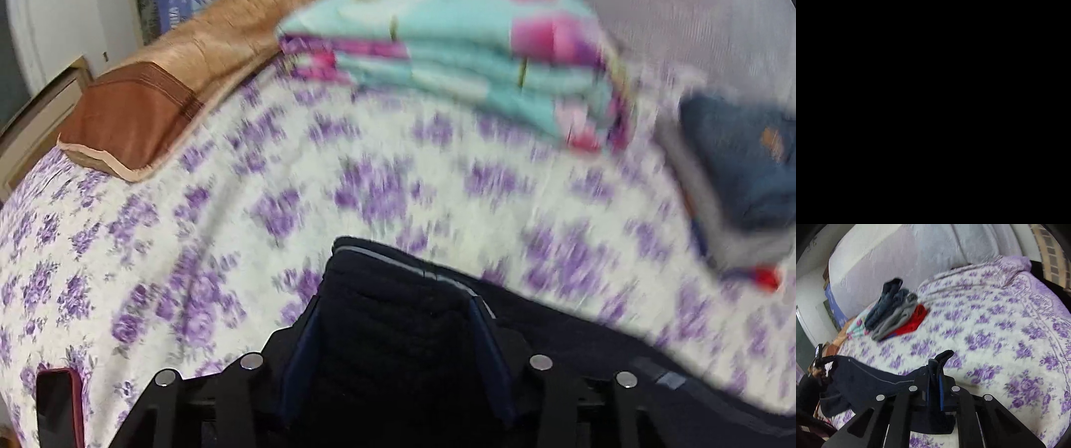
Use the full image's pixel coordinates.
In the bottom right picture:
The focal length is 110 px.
How far do you reckon the surface at (911, 351) is from the surface at (970, 420), in m? A rough figure will do. Leave out the unit.
0.25

whats closer to the camera the surface at (925, 362) or the surface at (884, 271)
surface at (925, 362)

Tell me the distance from the viewpoint to the surface at (911, 351). Measure in m. A rough figure will do. Leave out the unit.
0.28

Which is the closer of the two, the surface at (976, 400) or the surface at (905, 275)?
surface at (976, 400)

Work out how far the surface at (970, 420) is from the camera's viewpoint. Measure in m. A rough figure will do. Leave out the unit.
0.05

